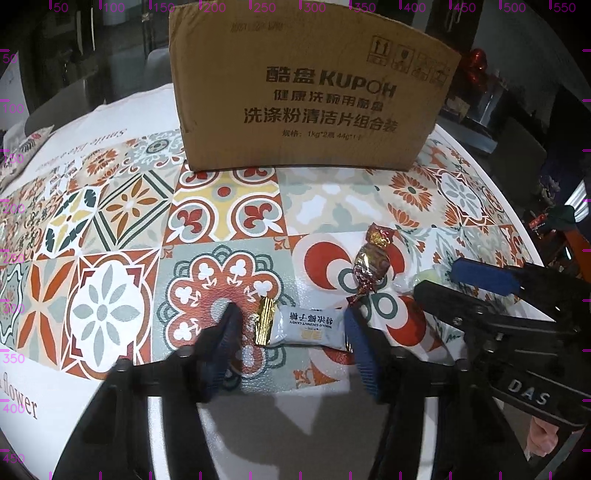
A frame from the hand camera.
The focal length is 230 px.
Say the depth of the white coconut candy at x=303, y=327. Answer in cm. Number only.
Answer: 11.3
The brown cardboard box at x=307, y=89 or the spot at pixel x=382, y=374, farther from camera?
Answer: brown cardboard box at x=307, y=89
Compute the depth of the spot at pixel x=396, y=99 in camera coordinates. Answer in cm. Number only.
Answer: 14.4
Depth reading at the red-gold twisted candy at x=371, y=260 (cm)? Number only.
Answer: 13.4
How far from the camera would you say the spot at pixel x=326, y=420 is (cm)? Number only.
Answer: 9.6
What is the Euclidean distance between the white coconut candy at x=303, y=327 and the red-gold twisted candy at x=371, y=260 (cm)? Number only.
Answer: 5.8
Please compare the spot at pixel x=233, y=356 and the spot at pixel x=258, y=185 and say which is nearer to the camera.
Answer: spot at pixel x=233, y=356
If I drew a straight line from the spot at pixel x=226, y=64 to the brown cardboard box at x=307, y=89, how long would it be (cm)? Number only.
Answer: 6.1
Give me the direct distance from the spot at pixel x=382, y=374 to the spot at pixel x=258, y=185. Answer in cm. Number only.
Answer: 16.4
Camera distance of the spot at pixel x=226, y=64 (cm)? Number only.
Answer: 10.7
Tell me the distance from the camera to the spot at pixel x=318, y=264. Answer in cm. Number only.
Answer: 14.8
